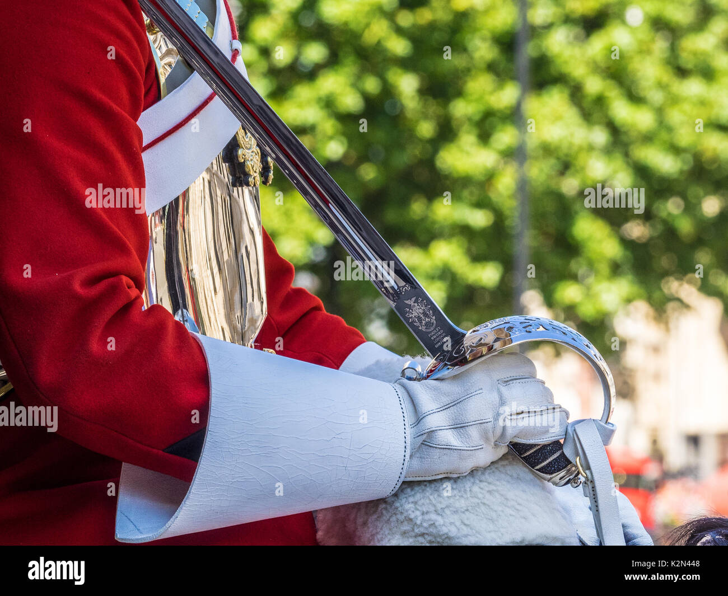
(1) width check, the pierced metal sword guard at <514, 336> vs 4.4 cm: is it wider
[A] No
[B] Yes
Solution: [B]
(2) width of the brass ornament at <247, 161>?
[A] 7 cm
[B] 1 cm
[C] 3 cm
Solution: [C]
(3) What distance is the gold cuirass at <211, 238> from the camera at?
[A] 102 cm
[B] 215 cm
[C] 148 cm
Solution: [A]
